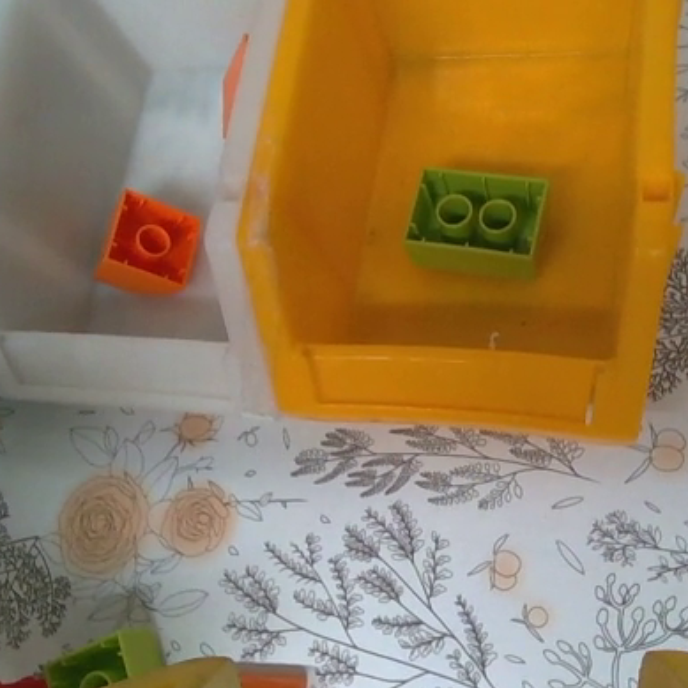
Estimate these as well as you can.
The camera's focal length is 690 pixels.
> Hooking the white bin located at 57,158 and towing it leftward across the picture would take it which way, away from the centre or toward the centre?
away from the centre
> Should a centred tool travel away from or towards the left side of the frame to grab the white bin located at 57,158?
towards
